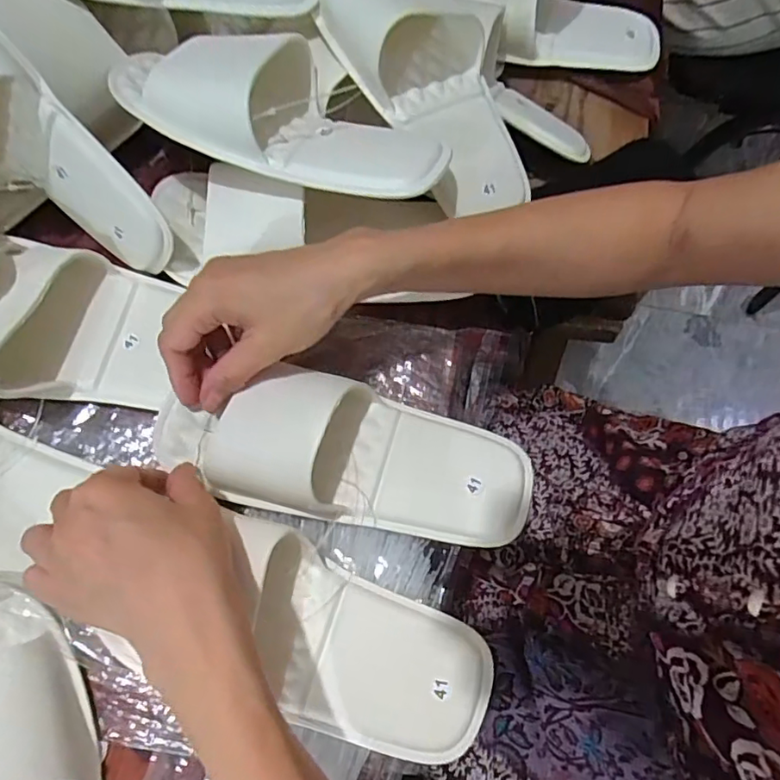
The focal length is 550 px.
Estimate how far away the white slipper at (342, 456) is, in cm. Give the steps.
Edges: (157, 416), (533, 491)
True size parallel to the image plane: about 23.3 cm
Size in the image = sqrt((533 - 157)^2 + (491 - 416)^2) = 383 px
Depth = focal length * true size / size in the image = 550 * 23.3 / 383 = 33.5 cm
